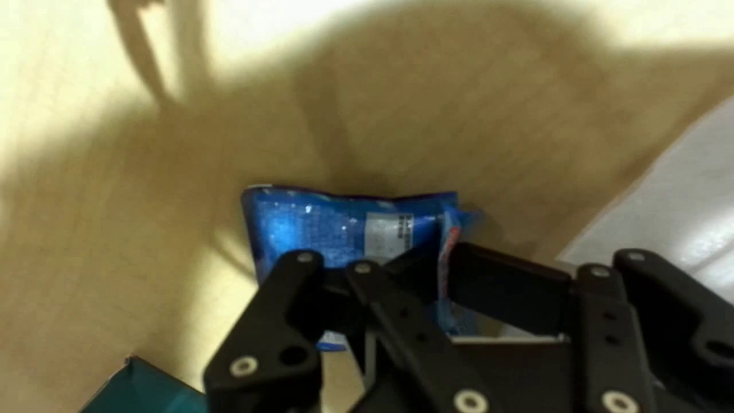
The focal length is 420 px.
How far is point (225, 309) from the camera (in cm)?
20.8
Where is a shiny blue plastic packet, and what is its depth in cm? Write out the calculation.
Pixel: (350, 227)
Endpoints: (248, 236), (457, 202)
Apparent size = √((457 - 248)² + (236 - 202)²) = 212 px
Physical size ≈ 8.0 cm
Depth = focal length · physical size / apparent size = 420 · 8.0 / 212 = 15.8 cm
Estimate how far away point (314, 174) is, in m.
0.16
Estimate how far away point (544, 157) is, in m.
0.14
